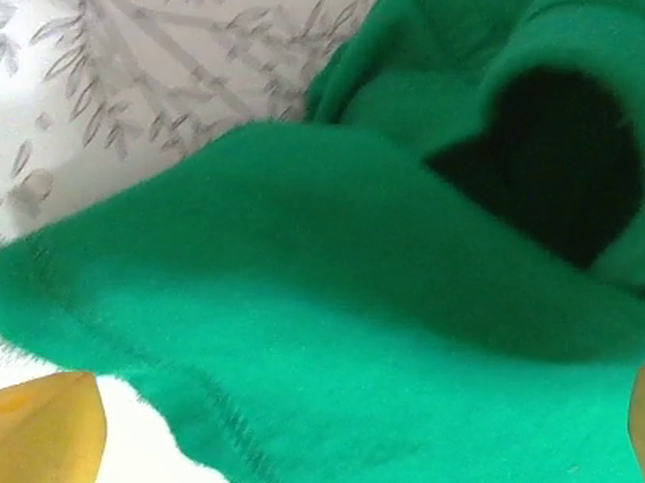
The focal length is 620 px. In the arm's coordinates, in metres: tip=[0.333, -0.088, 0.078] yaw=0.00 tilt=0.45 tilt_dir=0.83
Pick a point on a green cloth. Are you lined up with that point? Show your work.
Green cloth: pixel (386, 307)
Where the gripper would land: (340, 359)
Error right in the picture ≈ 0.007 m
Error up in the picture ≈ 0.010 m
Picture right, in the arm's axes = (cos(yaw), sin(yaw)) = (cos(0.00), sin(0.00)) = (1.000, 0.000)
Picture up, in the arm's axes = (-sin(yaw), cos(yaw)) = (0.000, 1.000)
Move = error right × picture right + error up × picture up = 0.007 × (1.000, 0.000) + 0.010 × (0.000, 1.000) = (0.007, 0.010) m
Target = tip + move = (0.333, -0.088) + (0.007, 0.010) = (0.340, -0.078) m
Distance to move = √(0.007² + 0.010²) = 0.012 m
Lined up (within 0.02 m)? 0.012 < 0.02, so yes
